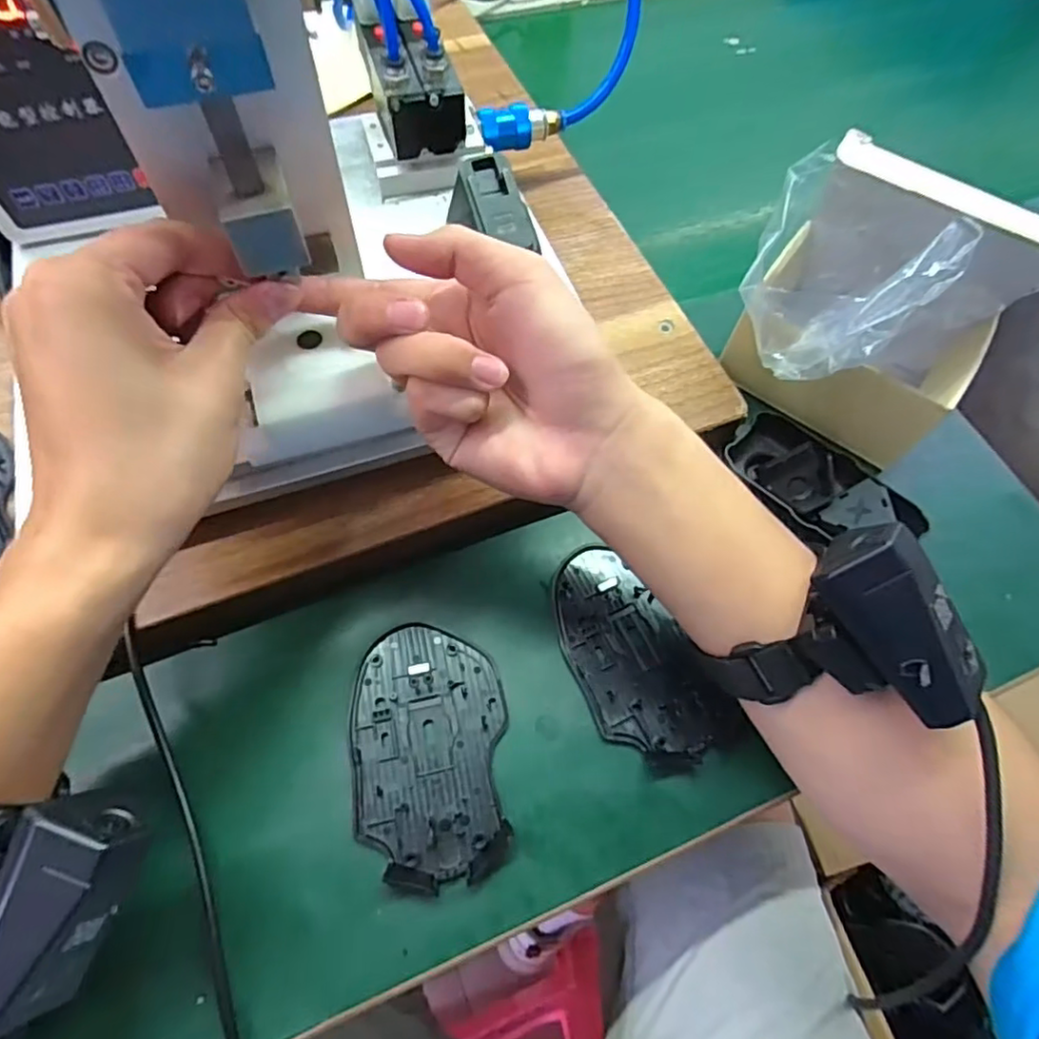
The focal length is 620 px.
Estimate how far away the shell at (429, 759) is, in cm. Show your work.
Edge pixels: (427, 624), (431, 895)
Actual span: about 12.9 cm
Span in the image = sqrt((431 - 427)^2 + (895 - 624)^2) = 271 px
Distance = focal length * actual span / span in the image = 620 * 12.9 / 271 = 29.5 cm
